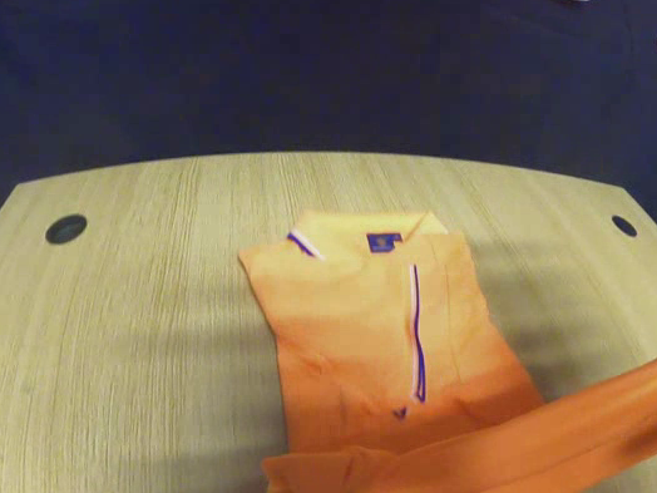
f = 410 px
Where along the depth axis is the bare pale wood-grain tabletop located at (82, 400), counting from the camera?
That's 27.9 centimeters.
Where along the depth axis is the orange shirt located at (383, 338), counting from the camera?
That's 34.7 centimeters.
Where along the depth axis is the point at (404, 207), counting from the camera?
That's 53.2 centimeters.
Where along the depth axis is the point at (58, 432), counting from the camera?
That's 25.1 centimeters.
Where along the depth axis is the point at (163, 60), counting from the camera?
That's 39.0 centimeters.
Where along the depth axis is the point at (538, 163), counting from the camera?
That's 61.7 centimeters.
